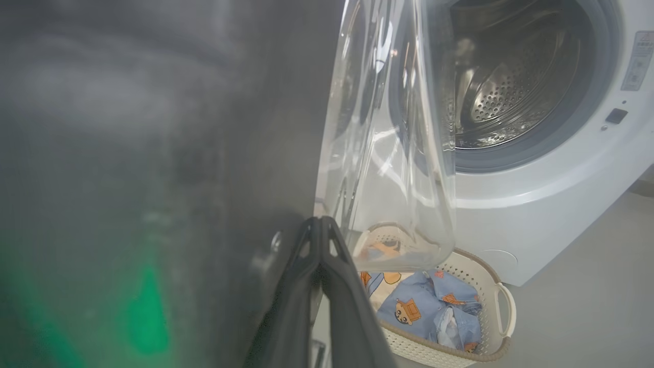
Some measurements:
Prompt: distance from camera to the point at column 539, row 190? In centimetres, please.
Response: 45.4 centimetres.

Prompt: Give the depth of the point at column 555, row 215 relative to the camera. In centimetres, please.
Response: 46.2 centimetres.

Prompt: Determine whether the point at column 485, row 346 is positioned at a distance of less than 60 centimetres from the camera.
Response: Yes.

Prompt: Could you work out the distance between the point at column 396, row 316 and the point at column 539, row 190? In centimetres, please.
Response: 35.8 centimetres.

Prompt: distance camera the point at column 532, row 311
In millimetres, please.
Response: 566 millimetres.

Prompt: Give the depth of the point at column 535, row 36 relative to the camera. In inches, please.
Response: 13.6 inches.

